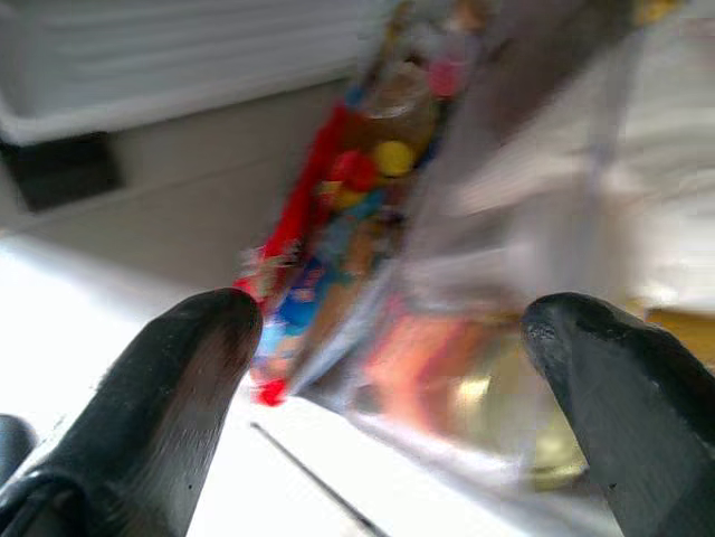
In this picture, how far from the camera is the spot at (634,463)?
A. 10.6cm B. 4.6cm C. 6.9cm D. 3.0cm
C

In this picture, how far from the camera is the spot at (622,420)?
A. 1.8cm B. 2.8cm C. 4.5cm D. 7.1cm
D

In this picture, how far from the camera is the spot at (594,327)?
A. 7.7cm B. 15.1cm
A

